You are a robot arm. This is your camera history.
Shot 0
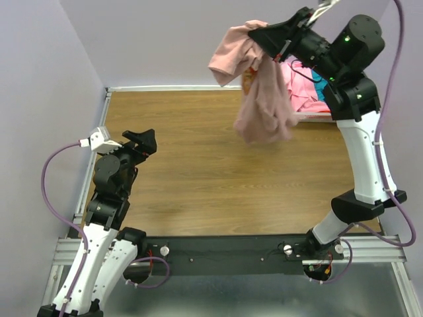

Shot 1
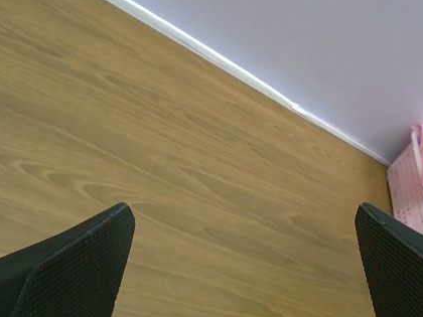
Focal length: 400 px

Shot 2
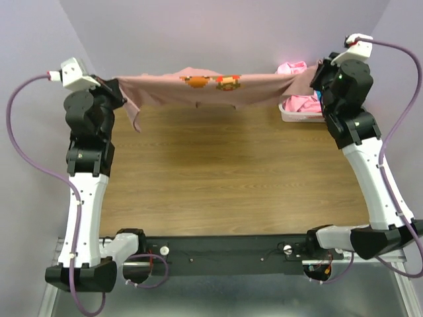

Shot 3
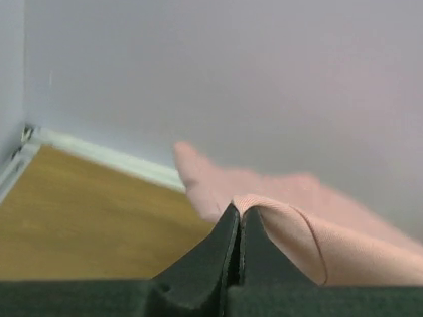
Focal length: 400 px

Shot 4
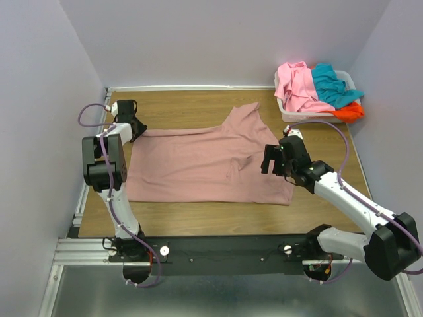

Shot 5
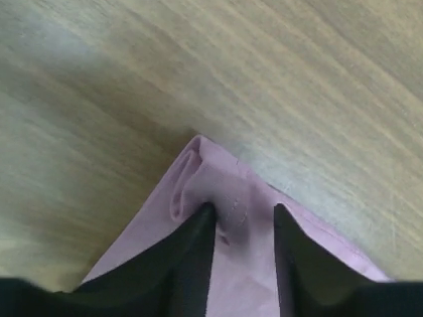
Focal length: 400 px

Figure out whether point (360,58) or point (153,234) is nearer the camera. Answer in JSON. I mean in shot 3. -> {"answer": "point (360,58)"}
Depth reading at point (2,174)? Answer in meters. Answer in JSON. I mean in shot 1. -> {"answer_m": 0.406}
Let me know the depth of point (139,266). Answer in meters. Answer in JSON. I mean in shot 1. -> {"answer_m": 0.430}
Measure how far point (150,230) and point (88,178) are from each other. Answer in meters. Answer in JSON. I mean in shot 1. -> {"answer_m": 0.088}
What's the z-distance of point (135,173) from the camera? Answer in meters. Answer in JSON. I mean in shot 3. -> {"answer_m": 0.727}
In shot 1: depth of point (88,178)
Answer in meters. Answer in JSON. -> {"answer_m": 0.451}
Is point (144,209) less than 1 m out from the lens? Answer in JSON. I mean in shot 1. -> {"answer": true}
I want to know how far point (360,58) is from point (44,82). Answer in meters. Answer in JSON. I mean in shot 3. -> {"answer_m": 0.493}
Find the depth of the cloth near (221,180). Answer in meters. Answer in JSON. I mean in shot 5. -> {"answer_m": 0.148}
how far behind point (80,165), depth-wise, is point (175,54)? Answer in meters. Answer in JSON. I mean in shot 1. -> {"answer_m": 0.182}
